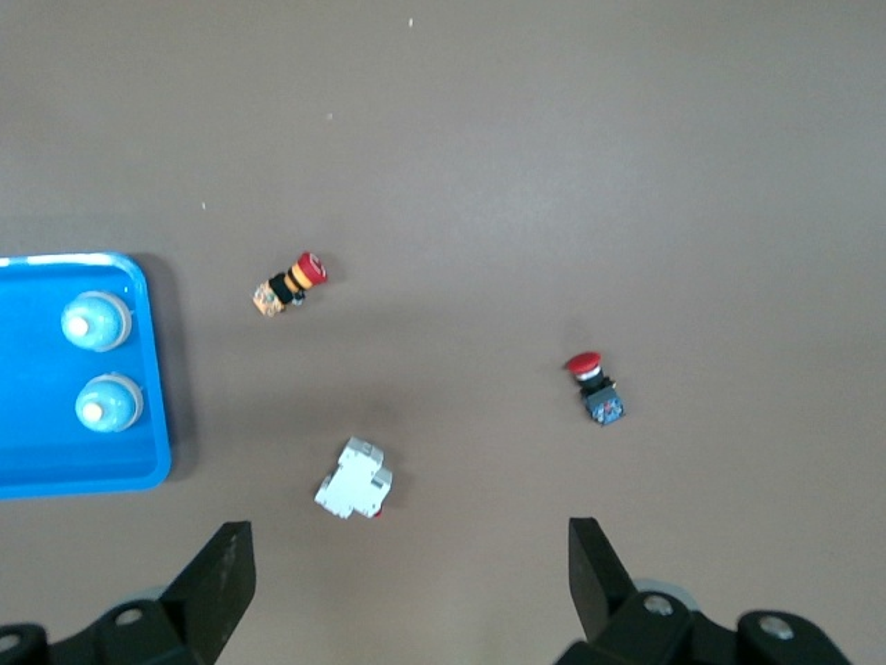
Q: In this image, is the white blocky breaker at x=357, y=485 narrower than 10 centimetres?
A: yes
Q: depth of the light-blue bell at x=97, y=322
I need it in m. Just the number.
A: 0.557
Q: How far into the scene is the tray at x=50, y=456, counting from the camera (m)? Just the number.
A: 0.617
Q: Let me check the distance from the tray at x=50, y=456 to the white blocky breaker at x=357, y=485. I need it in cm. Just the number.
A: 36.3
